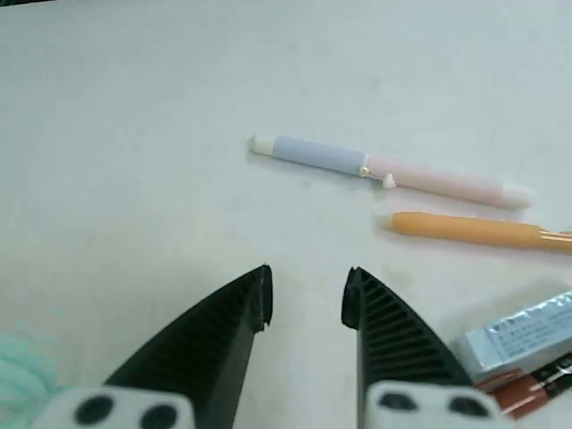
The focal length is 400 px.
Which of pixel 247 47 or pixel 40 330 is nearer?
pixel 40 330

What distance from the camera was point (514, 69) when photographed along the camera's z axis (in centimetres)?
25.0

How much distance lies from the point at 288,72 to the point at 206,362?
0.212m

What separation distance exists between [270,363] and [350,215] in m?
0.084

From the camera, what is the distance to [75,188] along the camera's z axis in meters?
0.236

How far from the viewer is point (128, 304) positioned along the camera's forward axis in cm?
19.7

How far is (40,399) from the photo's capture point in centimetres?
17.9

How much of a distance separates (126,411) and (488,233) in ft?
0.561

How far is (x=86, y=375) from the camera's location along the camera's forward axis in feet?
0.598

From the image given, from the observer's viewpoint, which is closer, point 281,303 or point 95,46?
point 281,303

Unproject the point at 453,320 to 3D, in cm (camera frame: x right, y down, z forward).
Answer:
(7.2, 4.8, 18.3)

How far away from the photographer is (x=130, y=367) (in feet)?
0.311

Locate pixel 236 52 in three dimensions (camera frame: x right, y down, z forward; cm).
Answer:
(-4.1, -11.2, 27.9)

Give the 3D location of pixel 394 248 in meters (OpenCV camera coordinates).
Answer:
(0.050, 0.017, 0.201)

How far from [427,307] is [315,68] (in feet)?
0.544

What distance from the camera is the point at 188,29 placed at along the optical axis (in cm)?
29.6

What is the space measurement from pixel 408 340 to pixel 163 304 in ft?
0.453

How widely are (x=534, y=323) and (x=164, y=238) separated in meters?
0.177

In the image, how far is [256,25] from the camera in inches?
11.45

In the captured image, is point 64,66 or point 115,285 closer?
point 115,285

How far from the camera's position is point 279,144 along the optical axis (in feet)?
0.750
